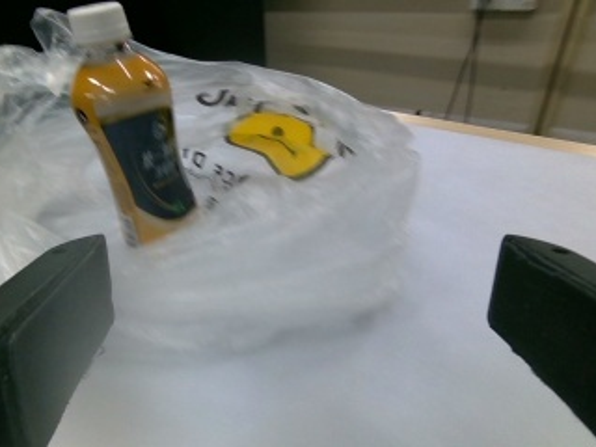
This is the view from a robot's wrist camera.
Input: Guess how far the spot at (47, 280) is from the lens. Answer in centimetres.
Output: Around 6.7 centimetres.
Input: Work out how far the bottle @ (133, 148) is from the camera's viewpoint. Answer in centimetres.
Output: The camera is 23.4 centimetres from the bottle @ (133, 148).
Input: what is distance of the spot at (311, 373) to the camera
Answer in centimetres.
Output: Somewhere near 20.9 centimetres.
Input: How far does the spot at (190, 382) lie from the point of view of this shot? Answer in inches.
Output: I'd estimate 8.1 inches.
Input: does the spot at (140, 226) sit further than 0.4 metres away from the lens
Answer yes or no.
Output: no
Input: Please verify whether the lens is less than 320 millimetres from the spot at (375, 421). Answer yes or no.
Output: yes
